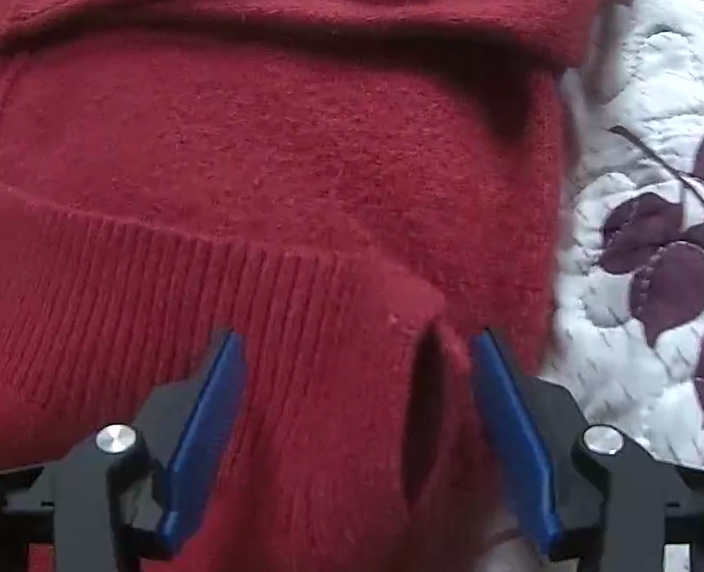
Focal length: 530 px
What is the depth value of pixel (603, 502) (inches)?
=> approximately 2.7 inches
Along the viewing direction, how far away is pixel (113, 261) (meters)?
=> approximately 0.155 meters
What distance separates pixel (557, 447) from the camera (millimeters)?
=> approximately 80 millimeters
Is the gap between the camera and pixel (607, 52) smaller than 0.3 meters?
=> yep
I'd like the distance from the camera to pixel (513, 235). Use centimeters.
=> approximately 12.5 centimeters
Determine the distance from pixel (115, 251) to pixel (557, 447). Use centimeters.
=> approximately 13.7 centimeters
